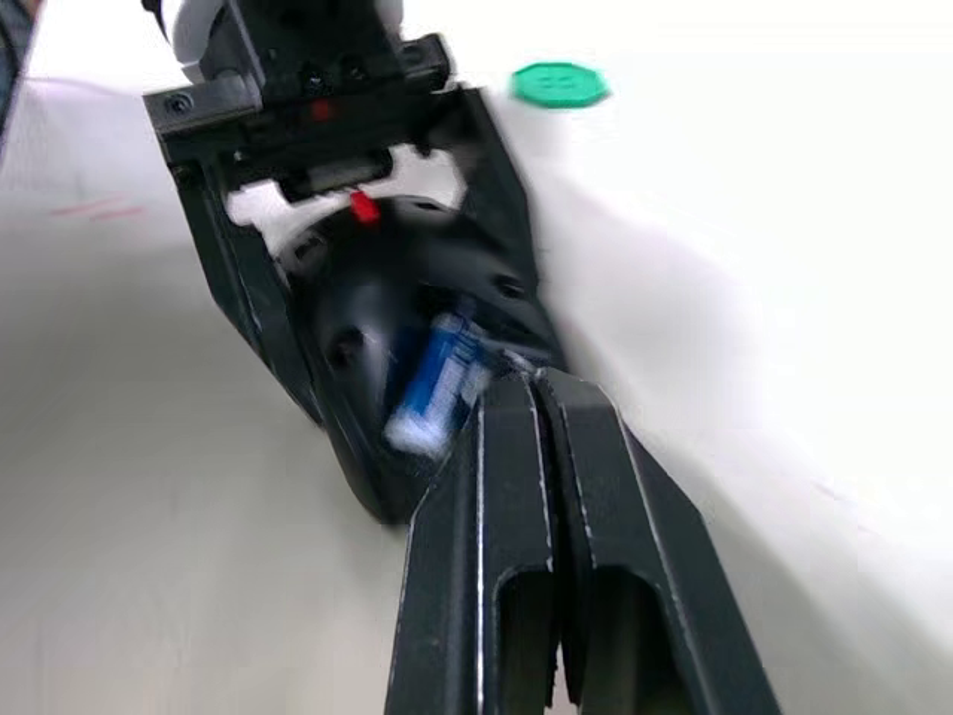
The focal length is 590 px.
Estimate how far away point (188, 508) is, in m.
0.133
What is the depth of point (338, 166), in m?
0.177
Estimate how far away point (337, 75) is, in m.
0.144
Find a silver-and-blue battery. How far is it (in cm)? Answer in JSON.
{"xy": [448, 383], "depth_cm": 13.1}
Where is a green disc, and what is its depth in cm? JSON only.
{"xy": [557, 85], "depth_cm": 28.8}
